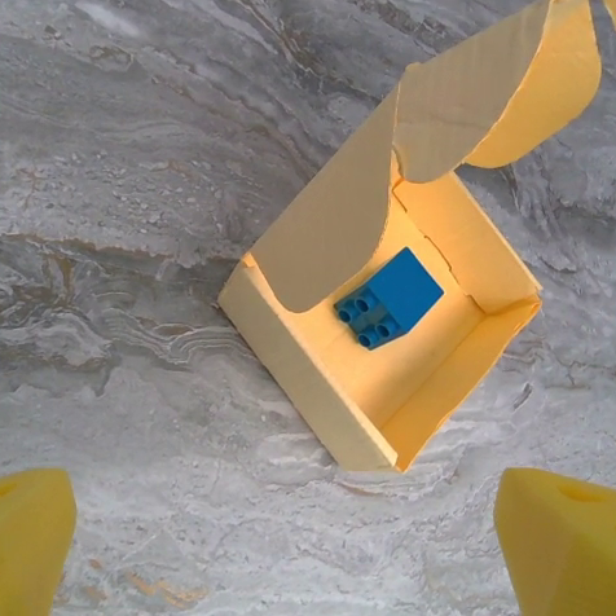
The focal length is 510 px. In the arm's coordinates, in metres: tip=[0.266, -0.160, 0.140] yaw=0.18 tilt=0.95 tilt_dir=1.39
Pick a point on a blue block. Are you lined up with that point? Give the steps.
Blue block: at (390, 304)
Going straight down, the gripper lands at: (143, 514)
Offset right in the image ≈ 0.100 m
Offset up in the image ≈ 0.094 m
Image right, in the arm's axes = (cos(yaw), sin(yaw)) = (cos(0.18), sin(0.18)) = (0.984, 0.179)
Image up, in the arm's axes = (-sin(yaw), cos(yaw)) = (-0.179, 0.984)
Move = offset right × image right + offset up × image up = 0.100 × (0.984, 0.179) + 0.094 × (-0.179, 0.984) = (0.082, 0.110) m
New position = tip + move = (0.266, -0.160) + (0.082, 0.110) = (0.348, -0.050) m
Distance to move = √(0.082² + 0.110²) = 0.137 m
Lined up (within 0.02 m)? 0.137 ≥ 0.02, so no
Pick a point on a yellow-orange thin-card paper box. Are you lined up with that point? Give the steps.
Yellow-orange thin-card paper box: at (482, 104)
Going straight down, the gripper lands at: (143, 514)
Offset right in the image ≈ 0.024 m
Offset up in the image ≈ 0.070 m
Image right, in the arm's axes = (cos(yaw), sin(yaw)) = (cos(0.18), sin(0.18)) = (0.984, 0.179)
Image up, in the arm's axes = (-sin(yaw), cos(yaw)) = (-0.179, 0.984)
Move = offset right × image right + offset up × image up = 0.024 × (0.984, 0.179) + 0.070 × (-0.179, 0.984) = (0.011, 0.073) m
New position = tip + move = (0.266, -0.160) + (0.011, 0.073) = (0.277, -0.087) m
Distance to move = √(0.011² + 0.073²) = 0.074 m
Lined up (within 0.02 m)? 0.074 ≥ 0.02, so no
